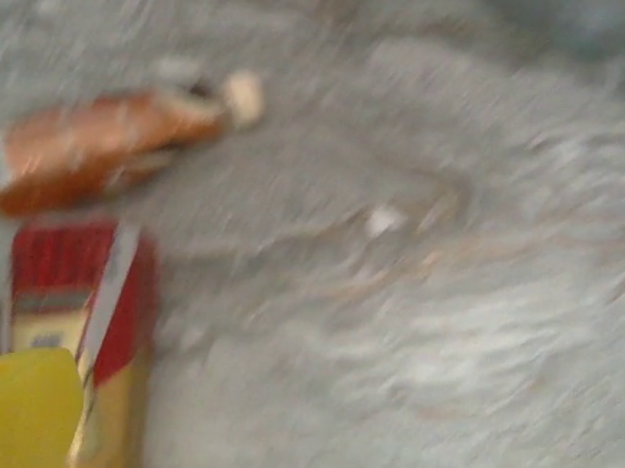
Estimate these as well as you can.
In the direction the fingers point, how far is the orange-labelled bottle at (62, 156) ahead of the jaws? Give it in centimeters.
20.6 cm.
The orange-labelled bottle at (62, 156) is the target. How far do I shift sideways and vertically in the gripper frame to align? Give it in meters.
0.160 m to the left / 0.053 m down.
